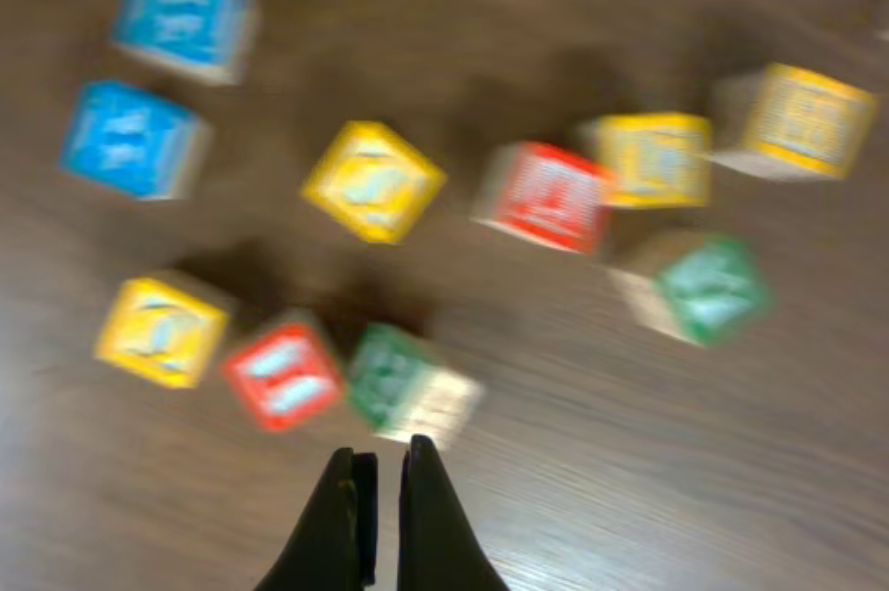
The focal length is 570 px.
Consider the red-faced cube at x=284, y=373. Is the green-bordered cube at x=688, y=278 to its right or its left in the image?
a. right b. left
Answer:
a
Based on the image, is the green-bordered cube at x=688, y=278 less than 0.06 m across?
a. No b. Yes
Answer:
b
Seen from the wrist camera, is moving the yellow-faced cube at x=373, y=186 toward the green-bordered cube at x=688, y=278 a move to the right or to the left?
a. left b. right
Answer:
b
The yellow-faced cube at x=373, y=186 stays where it is. Does the green-bordered cube at x=688, y=278 need to move up or down in the image to get there?
a. down b. up
Answer:
b
To get to the red-faced cube at x=284, y=373, what vertical direction in the photo does the yellow-faced cube at x=373, y=186 need to move in?
a. down b. up
Answer:
a
